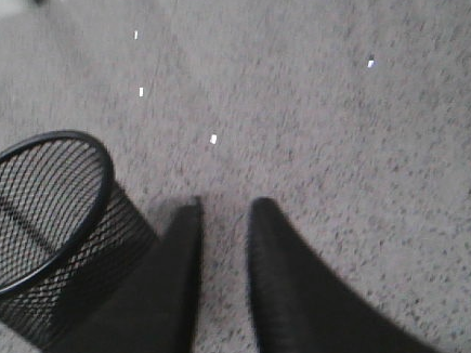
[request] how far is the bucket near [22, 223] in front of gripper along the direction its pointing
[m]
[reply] 0.146 m.
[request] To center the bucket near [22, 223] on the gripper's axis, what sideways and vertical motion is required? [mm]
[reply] Left: 107 mm; down: 91 mm.
